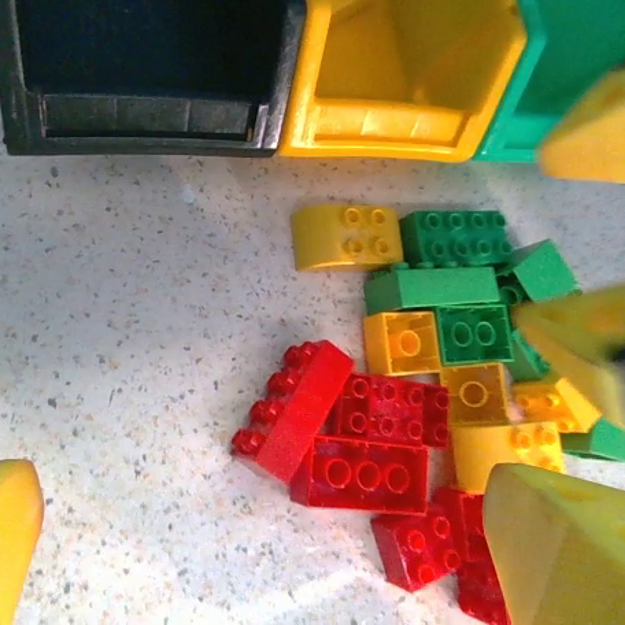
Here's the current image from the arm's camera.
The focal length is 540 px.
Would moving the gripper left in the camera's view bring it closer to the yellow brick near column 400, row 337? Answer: no
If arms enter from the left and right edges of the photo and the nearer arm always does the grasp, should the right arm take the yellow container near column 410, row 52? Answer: yes
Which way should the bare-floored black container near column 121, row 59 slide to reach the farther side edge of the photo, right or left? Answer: right
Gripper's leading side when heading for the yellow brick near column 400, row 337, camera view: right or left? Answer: right
